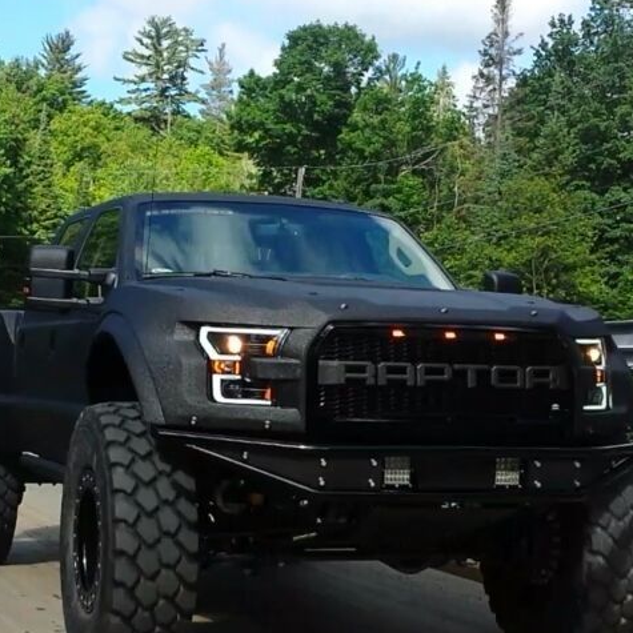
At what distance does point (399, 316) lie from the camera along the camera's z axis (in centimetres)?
537

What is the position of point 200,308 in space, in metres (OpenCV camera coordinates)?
(-0.44, -0.03, 5.37)

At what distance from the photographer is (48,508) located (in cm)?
1178

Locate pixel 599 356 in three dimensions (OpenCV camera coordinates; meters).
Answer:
(1.14, 0.16, 5.80)

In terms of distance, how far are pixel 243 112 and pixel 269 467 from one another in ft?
238

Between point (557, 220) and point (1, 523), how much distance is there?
50169 millimetres

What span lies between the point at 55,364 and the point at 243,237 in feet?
3.92

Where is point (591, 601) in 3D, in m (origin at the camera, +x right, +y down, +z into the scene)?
(1.15, 1.20, 6.01)

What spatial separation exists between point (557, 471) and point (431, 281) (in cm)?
155

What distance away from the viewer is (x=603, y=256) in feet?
192

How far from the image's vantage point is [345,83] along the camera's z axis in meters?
78.5

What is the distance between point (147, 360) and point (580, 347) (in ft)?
5.63

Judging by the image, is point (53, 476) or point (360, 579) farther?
point (360, 579)

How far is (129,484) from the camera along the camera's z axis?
17.9 feet

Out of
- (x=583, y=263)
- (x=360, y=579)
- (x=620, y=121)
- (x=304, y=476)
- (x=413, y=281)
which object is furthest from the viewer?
(x=620, y=121)

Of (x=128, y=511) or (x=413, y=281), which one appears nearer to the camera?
(x=128, y=511)

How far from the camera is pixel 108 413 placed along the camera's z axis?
576 cm

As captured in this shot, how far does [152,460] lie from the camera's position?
18.2ft

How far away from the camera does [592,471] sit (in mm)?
5666

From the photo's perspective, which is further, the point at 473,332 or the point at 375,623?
the point at 375,623

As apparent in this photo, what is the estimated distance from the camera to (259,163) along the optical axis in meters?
77.2

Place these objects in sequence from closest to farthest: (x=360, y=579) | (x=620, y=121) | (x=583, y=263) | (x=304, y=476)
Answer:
(x=304, y=476)
(x=360, y=579)
(x=583, y=263)
(x=620, y=121)

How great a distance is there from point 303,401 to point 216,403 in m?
0.32
